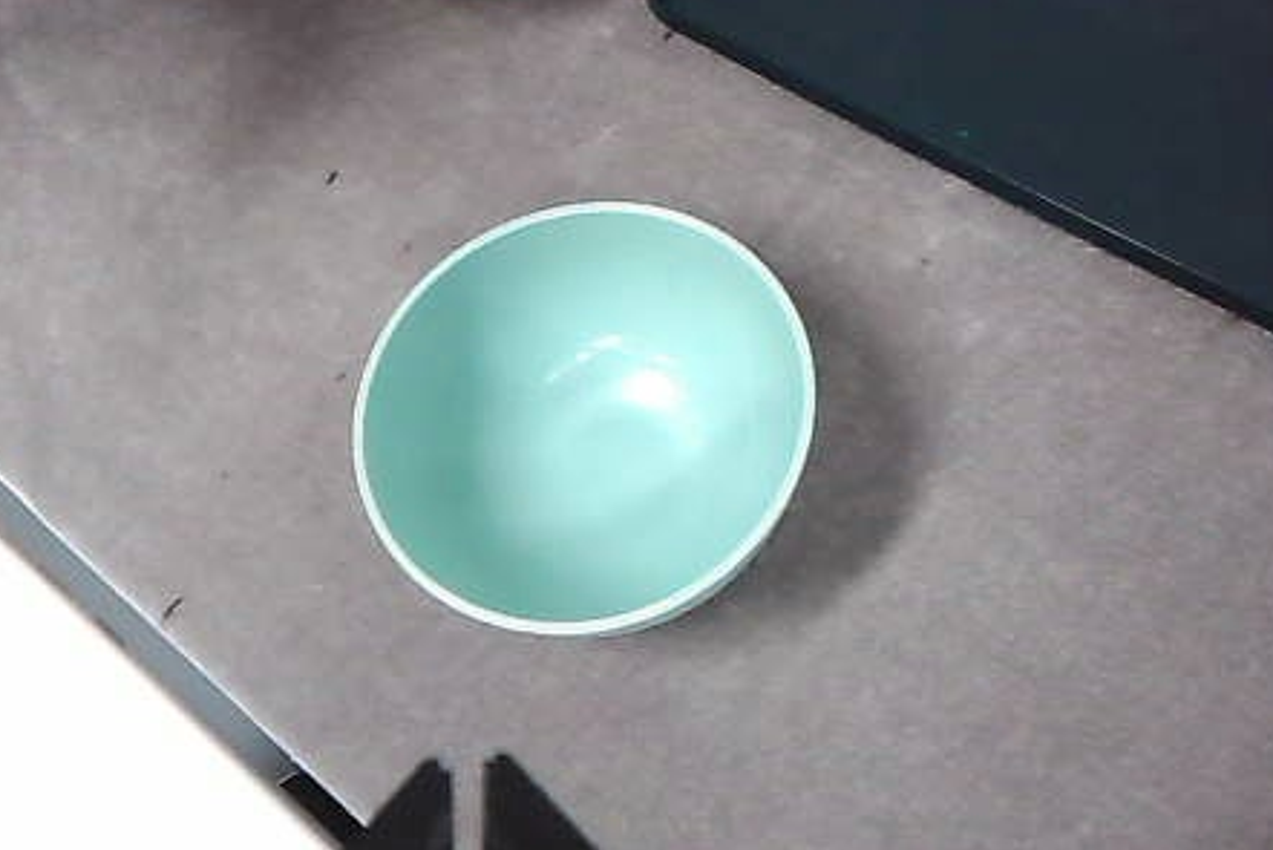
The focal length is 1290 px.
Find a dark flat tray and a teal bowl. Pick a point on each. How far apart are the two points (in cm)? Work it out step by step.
Dark flat tray: at (1084, 1), depth ≈ 38.4 cm
Teal bowl: at (591, 416), depth ≈ 38.2 cm
Gap in the image plane ≈ 19.0 cm
Depth gap = 38.4 − 38.2 = 0.2 cm
Distance = √(gap in the image plane² + depth gap²) = √(19.0² + 0.2²) = 19.0 cm
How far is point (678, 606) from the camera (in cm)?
31.5
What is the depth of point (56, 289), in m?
0.47
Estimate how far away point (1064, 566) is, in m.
0.34
